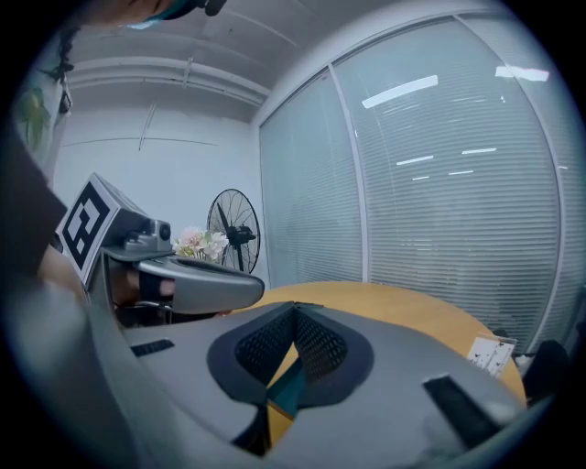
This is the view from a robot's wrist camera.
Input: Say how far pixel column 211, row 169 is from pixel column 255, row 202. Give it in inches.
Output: 26.2 in
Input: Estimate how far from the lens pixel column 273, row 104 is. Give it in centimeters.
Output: 127.5 cm
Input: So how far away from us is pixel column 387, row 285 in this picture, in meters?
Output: 0.625 m
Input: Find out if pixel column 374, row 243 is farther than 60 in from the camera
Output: No
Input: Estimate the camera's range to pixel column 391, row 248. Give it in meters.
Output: 0.630 m
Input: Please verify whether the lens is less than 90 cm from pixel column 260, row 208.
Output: No
